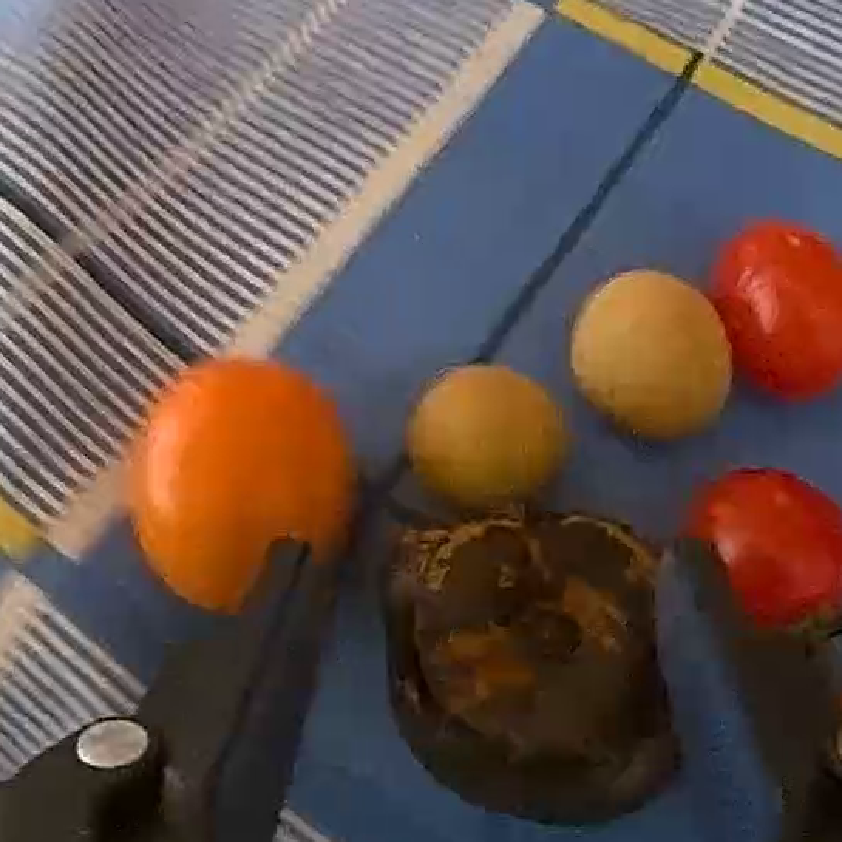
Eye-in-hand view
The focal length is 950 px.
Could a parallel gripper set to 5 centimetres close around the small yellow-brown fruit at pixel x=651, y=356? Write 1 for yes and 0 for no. 1
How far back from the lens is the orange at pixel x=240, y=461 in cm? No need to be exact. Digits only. 13
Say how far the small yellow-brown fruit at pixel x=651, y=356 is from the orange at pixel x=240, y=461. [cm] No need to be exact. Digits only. 6
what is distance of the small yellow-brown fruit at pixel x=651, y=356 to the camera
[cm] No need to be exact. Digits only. 15
